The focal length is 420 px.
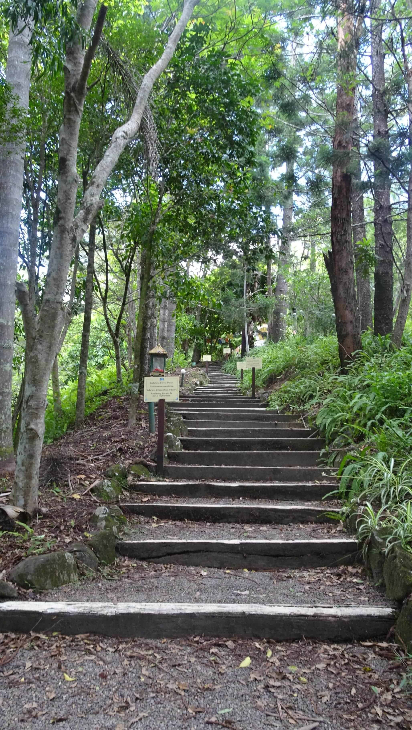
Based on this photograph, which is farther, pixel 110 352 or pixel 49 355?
pixel 110 352

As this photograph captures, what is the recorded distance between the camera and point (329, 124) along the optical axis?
10.7 meters

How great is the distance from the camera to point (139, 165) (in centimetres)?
625

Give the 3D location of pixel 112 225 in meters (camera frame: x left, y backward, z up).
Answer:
(2.55, -11.52, 3.81)

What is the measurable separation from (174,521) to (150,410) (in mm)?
1978

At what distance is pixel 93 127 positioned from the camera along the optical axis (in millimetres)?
6070

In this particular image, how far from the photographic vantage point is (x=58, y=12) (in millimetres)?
3115

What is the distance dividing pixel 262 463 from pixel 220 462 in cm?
53

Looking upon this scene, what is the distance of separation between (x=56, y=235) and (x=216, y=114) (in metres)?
4.06

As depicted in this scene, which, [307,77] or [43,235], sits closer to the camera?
[43,235]

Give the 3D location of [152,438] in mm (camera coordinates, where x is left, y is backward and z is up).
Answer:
(698, -5531, -962)

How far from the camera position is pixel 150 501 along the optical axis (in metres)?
4.18

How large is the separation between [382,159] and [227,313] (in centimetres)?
1035

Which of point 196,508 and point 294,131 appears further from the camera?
point 294,131

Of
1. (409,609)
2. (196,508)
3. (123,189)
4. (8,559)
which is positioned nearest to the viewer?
(409,609)

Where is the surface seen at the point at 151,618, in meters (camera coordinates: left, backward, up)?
(0.31, -2.41, -1.45)

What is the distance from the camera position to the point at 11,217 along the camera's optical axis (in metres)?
4.36

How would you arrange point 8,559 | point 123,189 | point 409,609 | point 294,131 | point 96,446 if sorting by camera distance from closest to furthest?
point 409,609 → point 8,559 → point 96,446 → point 123,189 → point 294,131

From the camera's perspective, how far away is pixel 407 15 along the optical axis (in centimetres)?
584

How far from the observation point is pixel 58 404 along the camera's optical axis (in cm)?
774

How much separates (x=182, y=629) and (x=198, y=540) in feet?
3.05

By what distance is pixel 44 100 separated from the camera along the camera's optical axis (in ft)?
17.4

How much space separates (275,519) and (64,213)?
3189 mm
